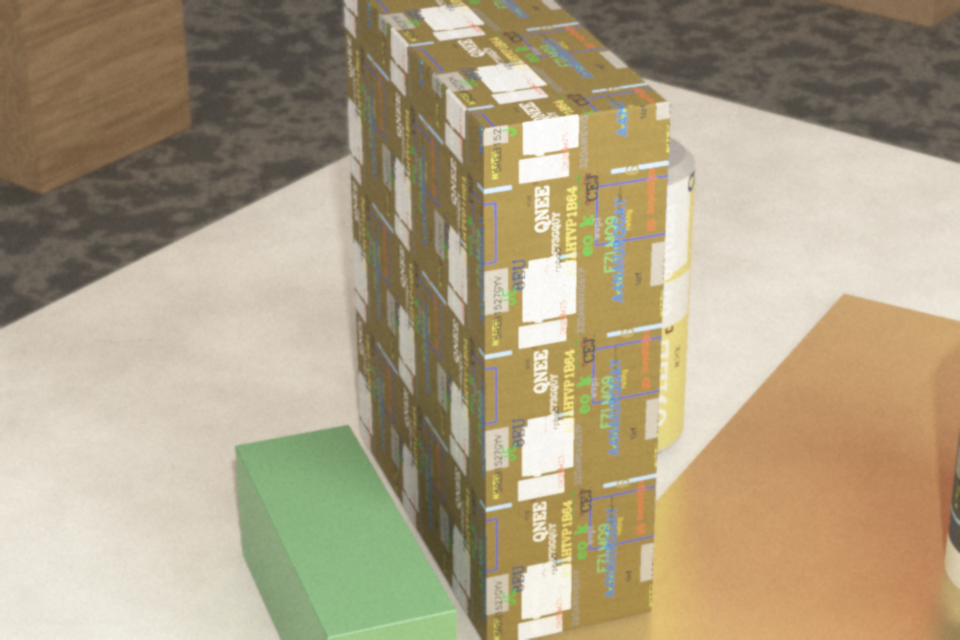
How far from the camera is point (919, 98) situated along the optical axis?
323.4 centimetres

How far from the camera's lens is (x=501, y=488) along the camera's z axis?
764 millimetres

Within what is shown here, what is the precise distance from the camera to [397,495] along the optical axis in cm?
88.6

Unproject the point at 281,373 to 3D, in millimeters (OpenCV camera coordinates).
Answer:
(-91, 25, 984)

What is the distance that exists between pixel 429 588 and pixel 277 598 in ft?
0.26

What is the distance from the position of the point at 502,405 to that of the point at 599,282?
2.17 inches

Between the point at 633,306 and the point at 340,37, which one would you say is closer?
the point at 633,306

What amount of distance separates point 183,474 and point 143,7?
7.143ft

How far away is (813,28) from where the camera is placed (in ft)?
11.47

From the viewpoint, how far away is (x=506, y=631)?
2.607 feet

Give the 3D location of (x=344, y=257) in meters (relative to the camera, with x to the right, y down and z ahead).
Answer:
(-0.069, -0.032, 1.088)

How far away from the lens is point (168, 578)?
0.84 m

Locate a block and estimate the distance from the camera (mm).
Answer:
[333,544], 766 mm

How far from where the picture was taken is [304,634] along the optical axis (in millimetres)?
755

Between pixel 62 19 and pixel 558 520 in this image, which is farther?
pixel 62 19

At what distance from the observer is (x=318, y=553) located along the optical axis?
76.1 cm

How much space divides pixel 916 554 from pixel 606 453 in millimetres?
154

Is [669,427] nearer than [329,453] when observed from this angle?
No
